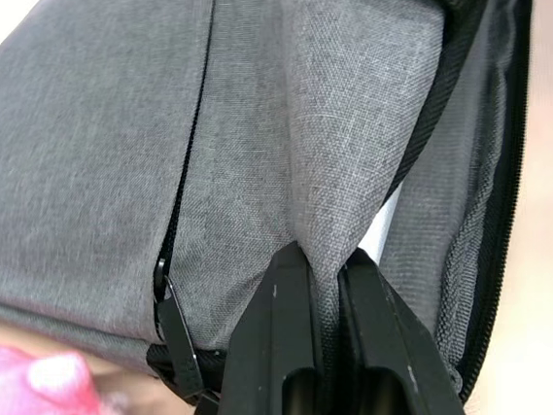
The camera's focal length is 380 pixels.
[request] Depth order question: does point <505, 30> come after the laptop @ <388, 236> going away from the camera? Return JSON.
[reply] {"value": true}
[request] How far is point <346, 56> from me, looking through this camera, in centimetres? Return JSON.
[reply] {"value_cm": 9.5}
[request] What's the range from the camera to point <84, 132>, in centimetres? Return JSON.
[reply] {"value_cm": 14.5}
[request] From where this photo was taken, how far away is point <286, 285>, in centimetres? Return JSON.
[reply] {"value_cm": 7.1}
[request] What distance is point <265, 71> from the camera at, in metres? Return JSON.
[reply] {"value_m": 0.129}
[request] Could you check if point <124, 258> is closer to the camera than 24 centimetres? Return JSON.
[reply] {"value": true}
